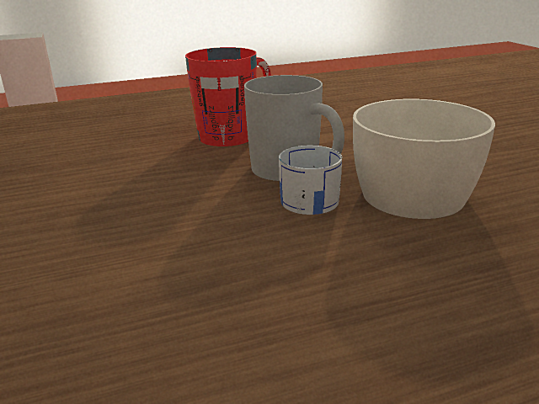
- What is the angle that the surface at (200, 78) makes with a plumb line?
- 3°.
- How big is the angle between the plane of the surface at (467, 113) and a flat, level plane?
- 88°.
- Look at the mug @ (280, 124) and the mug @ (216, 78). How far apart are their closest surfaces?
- 0.04 m.
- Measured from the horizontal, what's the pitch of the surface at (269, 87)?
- 89°.
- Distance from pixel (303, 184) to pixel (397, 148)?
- 0.08 m.
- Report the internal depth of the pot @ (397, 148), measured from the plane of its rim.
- 0.06 m.
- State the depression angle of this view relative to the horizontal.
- 27°.
